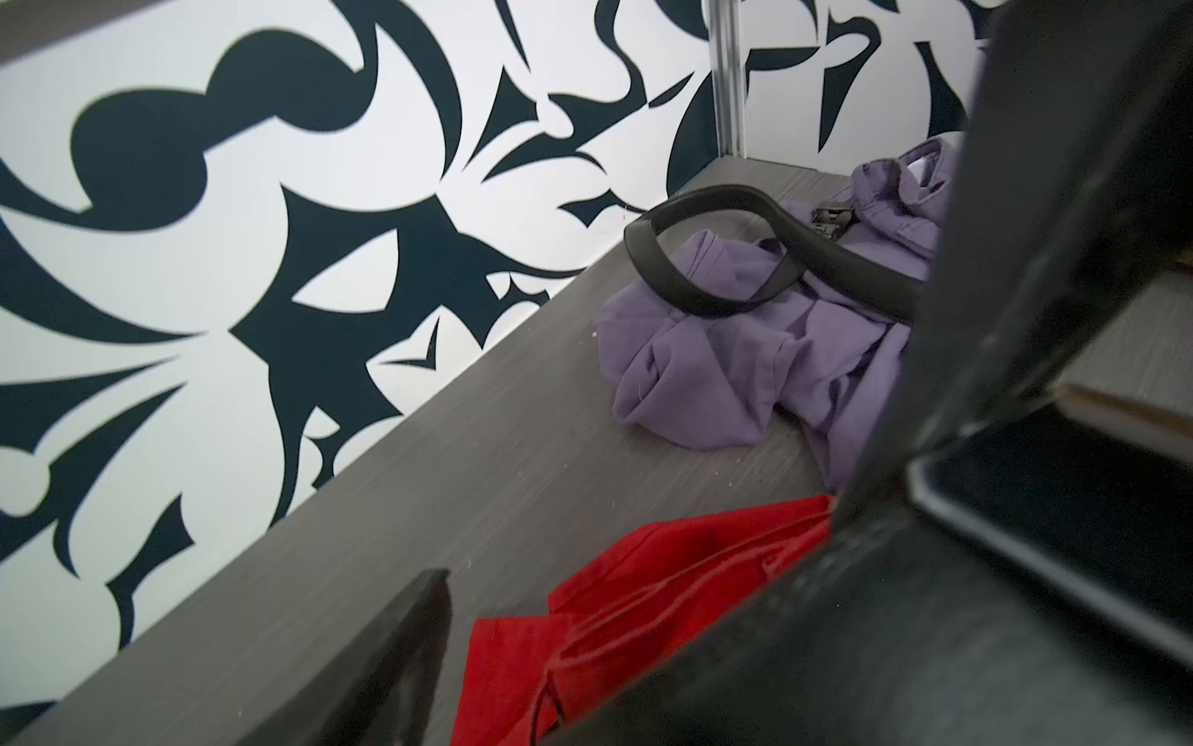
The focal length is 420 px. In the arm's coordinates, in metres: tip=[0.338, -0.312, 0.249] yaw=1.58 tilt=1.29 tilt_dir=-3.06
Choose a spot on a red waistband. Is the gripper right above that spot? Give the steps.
Red waistband: at (614, 620)
Where the gripper would land: (712, 739)
Error right in the image ≈ 0.005 m, ignoring height (the point only appears left of the landing spot because of the viewpoint)
Error up in the image ≈ -0.010 m, ignoring height (the point only appears above the landing spot because of the viewpoint)
Image right, in the arm's axes = (cos(yaw), sin(yaw)) = (cos(1.58), sin(1.58)) = (-0.009, 1.000)
Image up, in the arm's axes = (-sin(yaw), cos(yaw)) = (-1.000, -0.009)
Move = error right × image right + error up × image up = 0.005 × (-0.009, 1.000) + (-0.010) × (-1.000, -0.009) = (0.010, 0.005) m
Target = tip + move = (0.338, -0.312) + (0.010, 0.005) = (0.348, -0.307) m
Distance to move = √(0.010² + 0.005²) = 0.011 m
Lined up (within 0.02 m)? 0.011 < 0.02, so yes
